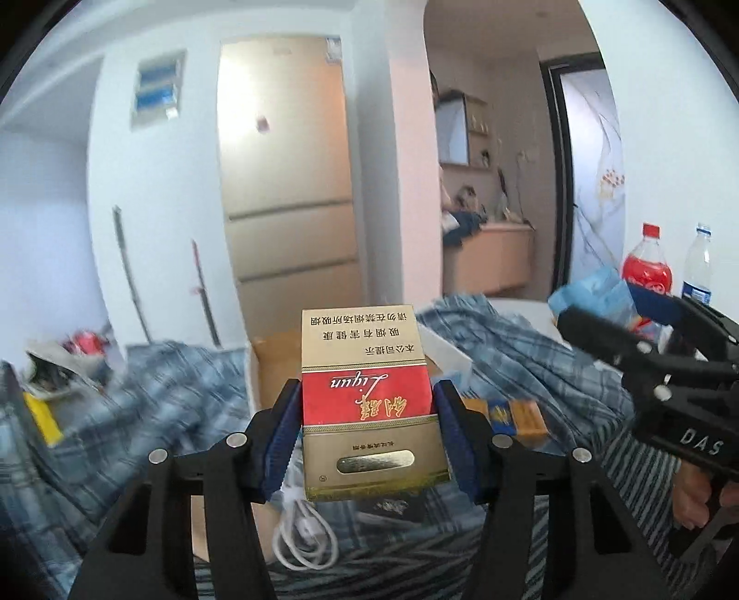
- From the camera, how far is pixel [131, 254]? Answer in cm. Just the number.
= 114.8
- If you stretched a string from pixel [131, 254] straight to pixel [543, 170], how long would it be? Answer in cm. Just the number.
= 270.1
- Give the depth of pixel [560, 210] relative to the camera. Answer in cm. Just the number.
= 156.5
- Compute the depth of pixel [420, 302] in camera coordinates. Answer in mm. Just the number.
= 1479
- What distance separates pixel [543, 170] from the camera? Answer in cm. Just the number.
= 156.5
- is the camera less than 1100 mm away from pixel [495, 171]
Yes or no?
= No.
